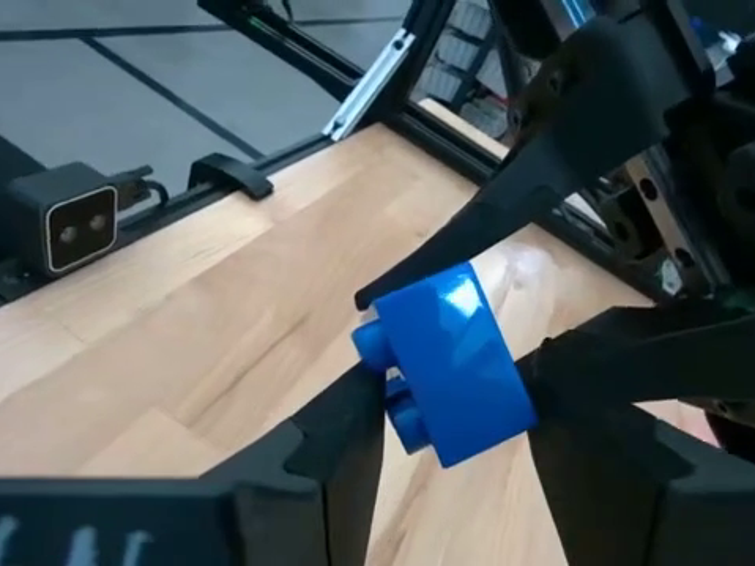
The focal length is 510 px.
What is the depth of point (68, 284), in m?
0.271
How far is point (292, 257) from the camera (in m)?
0.366
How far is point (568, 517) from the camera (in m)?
0.082
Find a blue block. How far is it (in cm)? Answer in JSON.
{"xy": [457, 399], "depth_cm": 8.9}
